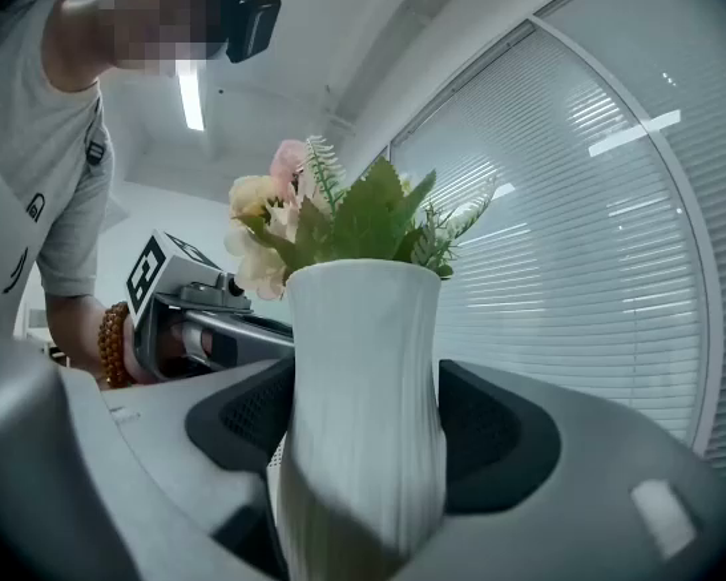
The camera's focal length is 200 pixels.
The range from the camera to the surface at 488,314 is 0.543 m.
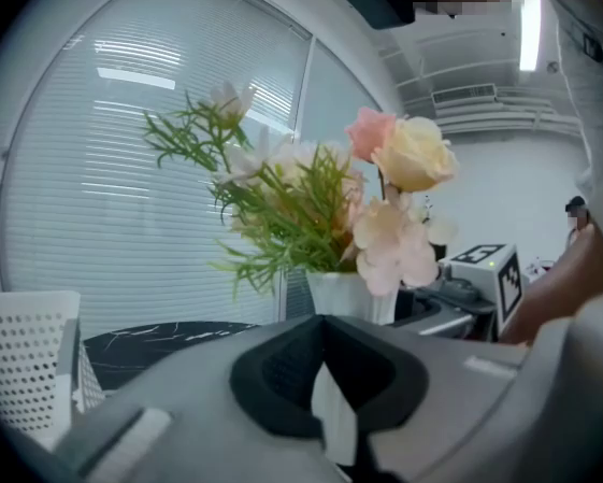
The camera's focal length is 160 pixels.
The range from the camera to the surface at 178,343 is 0.343 m.
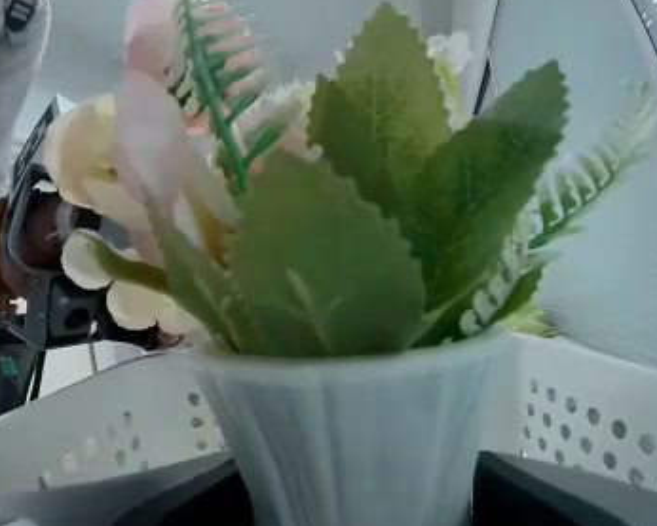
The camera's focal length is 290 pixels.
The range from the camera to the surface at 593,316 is 0.608 m.
